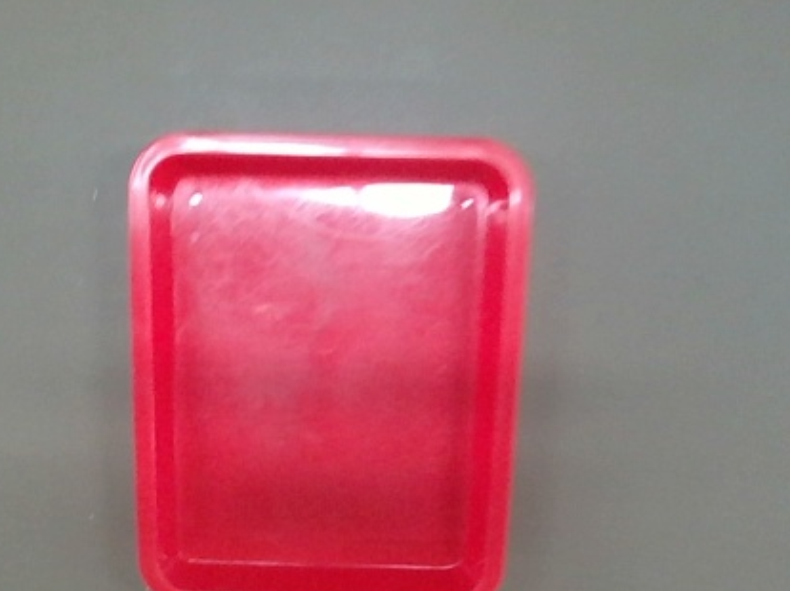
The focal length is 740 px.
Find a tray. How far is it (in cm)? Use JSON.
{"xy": [331, 376], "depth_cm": 53.7}
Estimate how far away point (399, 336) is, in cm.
53.0
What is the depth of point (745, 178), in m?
0.507
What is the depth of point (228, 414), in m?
0.543
